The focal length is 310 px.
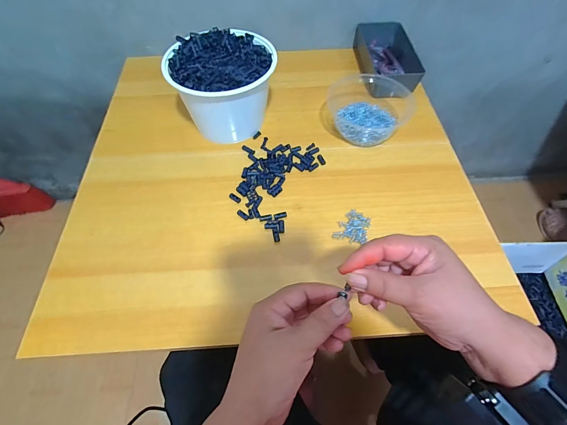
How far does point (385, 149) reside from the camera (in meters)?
0.512

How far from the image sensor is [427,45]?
0.667 metres

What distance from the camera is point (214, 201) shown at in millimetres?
456

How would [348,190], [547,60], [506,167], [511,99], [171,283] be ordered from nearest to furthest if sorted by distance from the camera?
[171,283], [348,190], [547,60], [511,99], [506,167]

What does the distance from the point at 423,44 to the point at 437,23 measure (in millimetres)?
42

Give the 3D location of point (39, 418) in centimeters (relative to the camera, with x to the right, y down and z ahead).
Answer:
(-59.2, 50.1, 75.9)

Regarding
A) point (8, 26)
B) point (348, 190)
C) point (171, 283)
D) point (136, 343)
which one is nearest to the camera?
point (136, 343)

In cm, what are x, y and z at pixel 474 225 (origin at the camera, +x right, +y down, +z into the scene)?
(26.8, 1.8, 44.0)

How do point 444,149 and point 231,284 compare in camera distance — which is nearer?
point 231,284

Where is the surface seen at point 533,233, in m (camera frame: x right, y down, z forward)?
(0.794, 0.066, 0.992)

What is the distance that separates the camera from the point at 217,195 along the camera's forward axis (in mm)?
461

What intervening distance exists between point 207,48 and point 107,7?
27.6cm

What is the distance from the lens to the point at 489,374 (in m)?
0.240

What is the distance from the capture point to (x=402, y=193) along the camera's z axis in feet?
1.559

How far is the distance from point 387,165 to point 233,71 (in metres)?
0.272

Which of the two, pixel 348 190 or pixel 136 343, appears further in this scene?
pixel 348 190

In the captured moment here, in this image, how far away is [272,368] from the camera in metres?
0.224

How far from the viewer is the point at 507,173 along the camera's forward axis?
3.447 ft

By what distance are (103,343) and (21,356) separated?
3.57 inches

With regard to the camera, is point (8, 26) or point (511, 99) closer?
point (8, 26)

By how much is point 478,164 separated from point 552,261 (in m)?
0.346

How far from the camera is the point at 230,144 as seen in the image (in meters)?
0.523

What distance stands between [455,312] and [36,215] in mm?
1227
